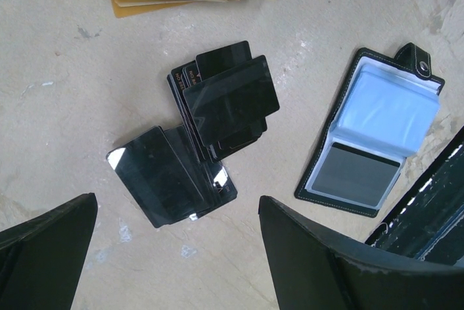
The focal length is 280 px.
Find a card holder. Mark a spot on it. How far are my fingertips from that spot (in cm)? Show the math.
Where the fingertips would meet: at (176, 201), depth ≈ 14.8 cm
Card holder: at (385, 107), depth ≈ 26.9 cm
Ahead = object depth - fingertip depth = 26.9 - 14.8 = 12.1 cm
Right of the fingertips ≈ 19.4 cm
Down from the fingertips ≈ -6.9 cm
Distance = √(ahead² + right² + down²) = √(12.1² + 19.4² + (-6.9)²) = 23.9 cm
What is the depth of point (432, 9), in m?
0.26
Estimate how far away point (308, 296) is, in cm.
8.7
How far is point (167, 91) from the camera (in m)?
0.26
